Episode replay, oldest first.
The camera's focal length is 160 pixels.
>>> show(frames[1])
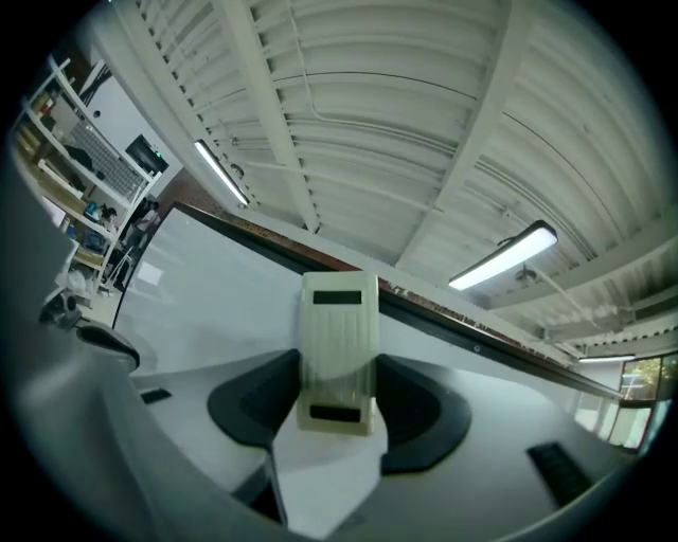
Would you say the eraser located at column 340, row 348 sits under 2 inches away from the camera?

No.

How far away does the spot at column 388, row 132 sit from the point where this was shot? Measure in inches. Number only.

37.5

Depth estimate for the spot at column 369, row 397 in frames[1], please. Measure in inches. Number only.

3.4

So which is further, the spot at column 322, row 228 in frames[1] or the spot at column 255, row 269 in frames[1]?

spot at column 322, row 228 in frames[1]

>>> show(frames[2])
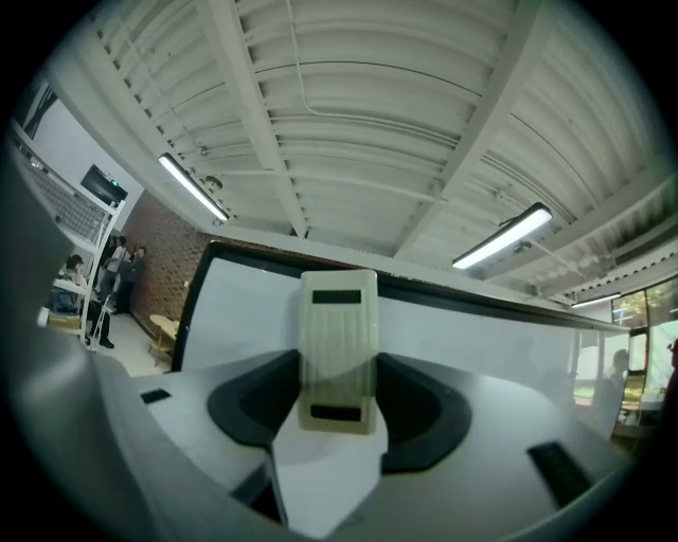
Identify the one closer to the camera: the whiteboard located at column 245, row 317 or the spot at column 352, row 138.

whiteboard located at column 245, row 317

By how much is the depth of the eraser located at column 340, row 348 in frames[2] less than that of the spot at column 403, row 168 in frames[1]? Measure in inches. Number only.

42.9

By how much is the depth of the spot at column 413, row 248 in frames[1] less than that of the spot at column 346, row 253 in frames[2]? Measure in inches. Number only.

29.1

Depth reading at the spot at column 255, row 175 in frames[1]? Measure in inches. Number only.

89.8

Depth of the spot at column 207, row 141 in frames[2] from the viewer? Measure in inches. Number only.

47.4

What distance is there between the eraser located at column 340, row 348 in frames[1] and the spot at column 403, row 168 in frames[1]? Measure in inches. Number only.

59.8

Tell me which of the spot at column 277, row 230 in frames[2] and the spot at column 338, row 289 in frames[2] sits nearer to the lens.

spot at column 338, row 289 in frames[2]

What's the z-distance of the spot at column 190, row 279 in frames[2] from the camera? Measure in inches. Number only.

96.3

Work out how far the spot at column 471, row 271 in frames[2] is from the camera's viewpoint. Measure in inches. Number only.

93.0

